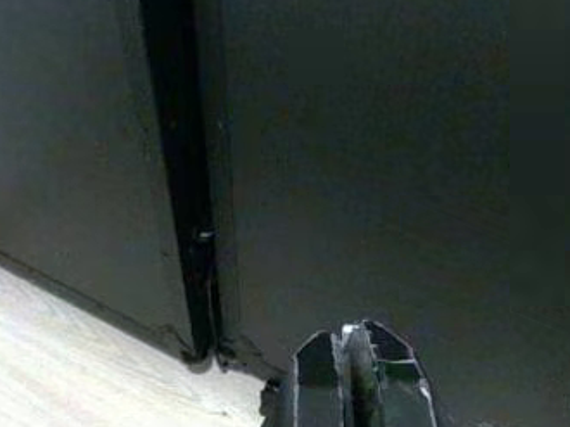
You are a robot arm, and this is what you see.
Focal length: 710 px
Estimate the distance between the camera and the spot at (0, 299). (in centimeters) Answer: 113.6 cm.
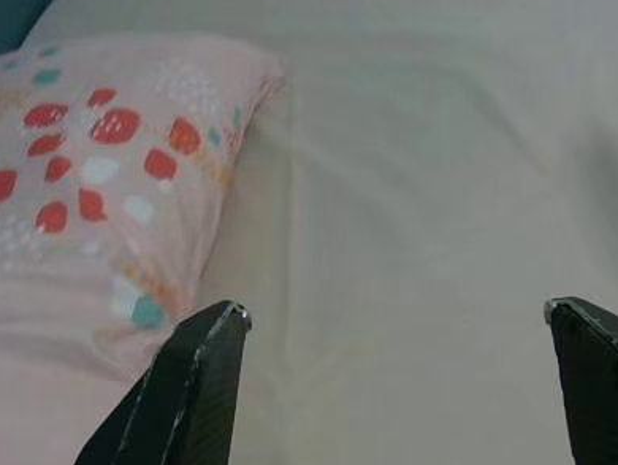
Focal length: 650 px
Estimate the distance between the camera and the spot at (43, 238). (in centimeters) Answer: 42.9 cm.
